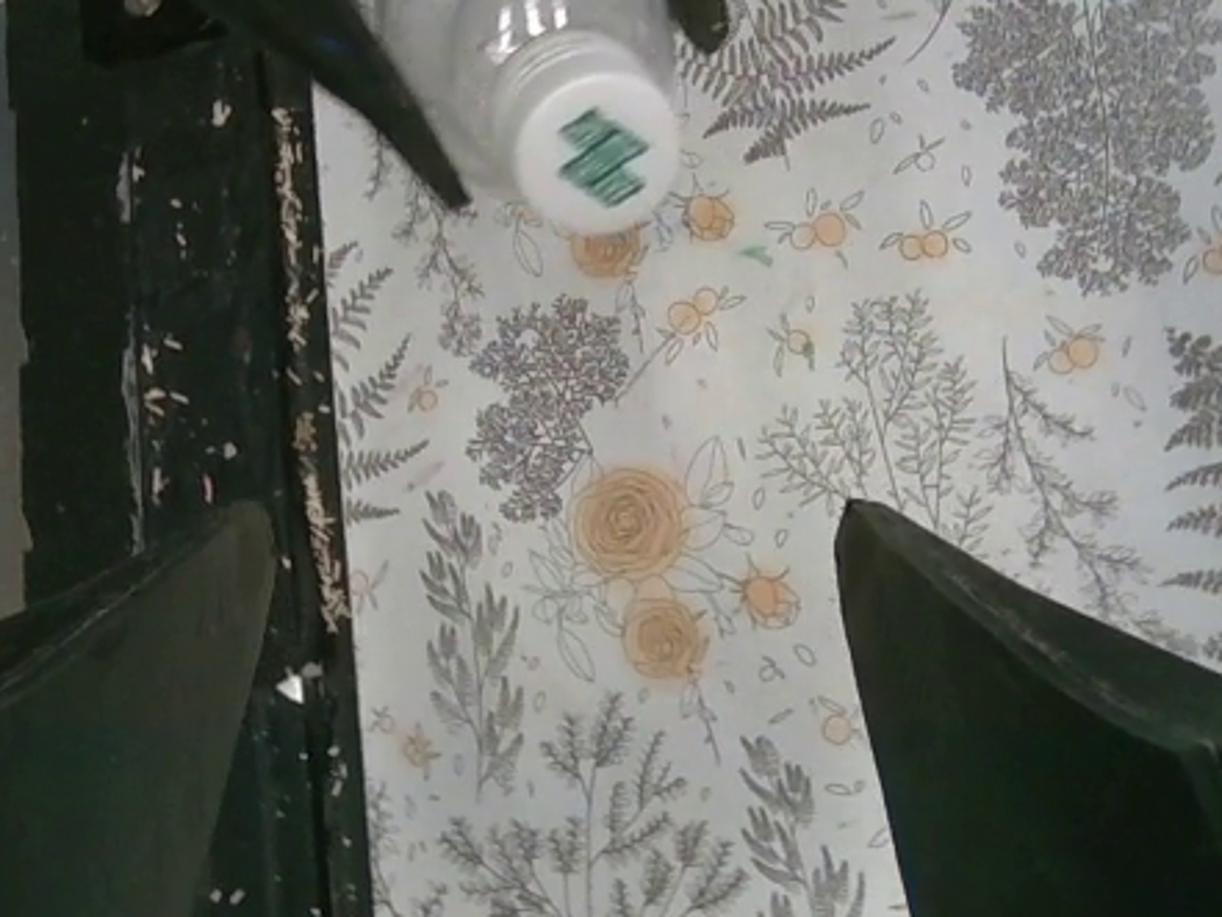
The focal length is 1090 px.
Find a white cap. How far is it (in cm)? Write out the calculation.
Pixel: (583, 123)
Edge pixels: (532, 41), (639, 219)
Span in the image = sqrt((639 - 532)^2 + (219 - 41)^2) = 208 px
Real span: about 3.5 cm
Distance = focal length * real span / span in the image = 1090 * 3.5 / 208 = 18.3 cm
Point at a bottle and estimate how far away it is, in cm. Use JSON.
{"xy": [516, 1], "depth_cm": 20.0}
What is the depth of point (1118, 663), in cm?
8.9
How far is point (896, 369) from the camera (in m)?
0.376
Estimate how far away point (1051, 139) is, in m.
0.380
